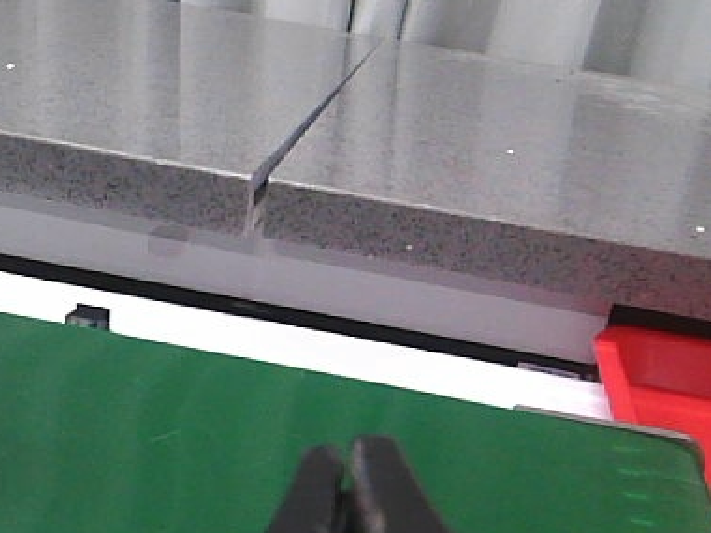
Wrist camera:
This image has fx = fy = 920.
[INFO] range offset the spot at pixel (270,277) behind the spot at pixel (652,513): 240 millimeters
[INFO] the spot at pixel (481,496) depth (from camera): 328 millimeters
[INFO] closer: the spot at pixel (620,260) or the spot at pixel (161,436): The spot at pixel (161,436)
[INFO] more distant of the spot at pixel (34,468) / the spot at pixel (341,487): The spot at pixel (34,468)
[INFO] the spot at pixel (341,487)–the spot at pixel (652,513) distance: 269 millimeters
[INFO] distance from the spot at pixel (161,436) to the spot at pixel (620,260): 299 millimeters
